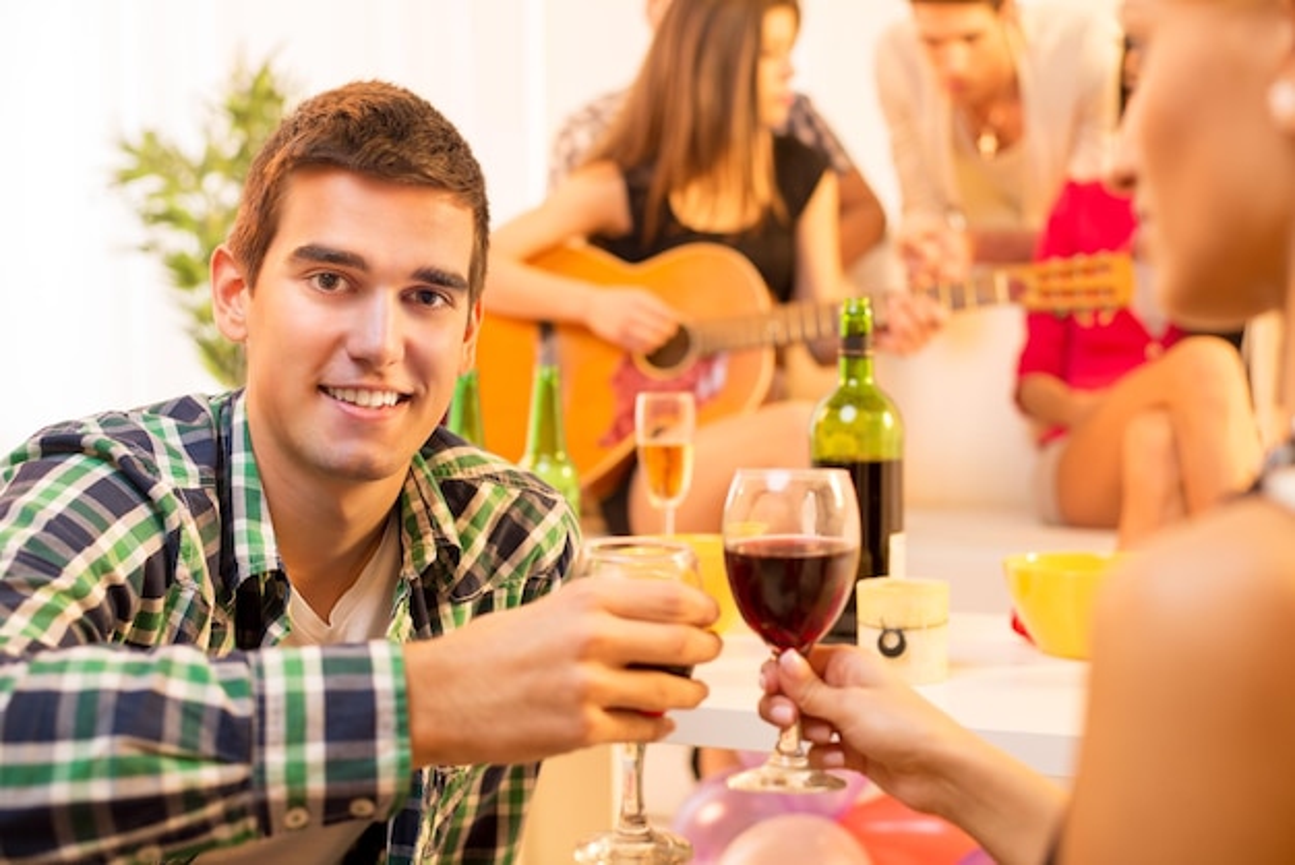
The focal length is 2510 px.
**Question:** Would the glass of red wine seen at (791, 584) go between two walls 0.05 m apart? Answer yes or no.
**Answer:** no

**Question:** Would the wine bottle seen at (865, 452) go between two walls 0.03 m apart? Answer yes or no.
**Answer:** no

**Question:** Which thing is bigger actually, the glass of red wine seen at (791, 584) or the wine bottle seen at (865, 452)?
**Answer:** the wine bottle

